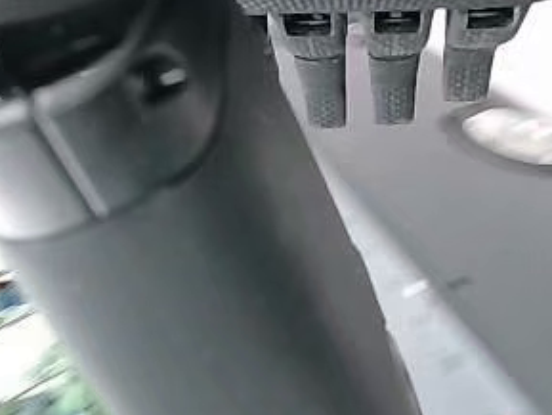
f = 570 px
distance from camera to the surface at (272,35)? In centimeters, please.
About 11.9 cm.

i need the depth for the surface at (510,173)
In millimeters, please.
About 659 mm.

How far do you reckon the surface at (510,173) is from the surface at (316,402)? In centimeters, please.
About 64.8 cm.

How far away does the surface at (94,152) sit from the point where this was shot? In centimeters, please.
About 5.5 cm.

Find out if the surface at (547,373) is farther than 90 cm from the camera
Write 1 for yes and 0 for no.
0

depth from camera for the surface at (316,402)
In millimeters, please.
About 75 mm.

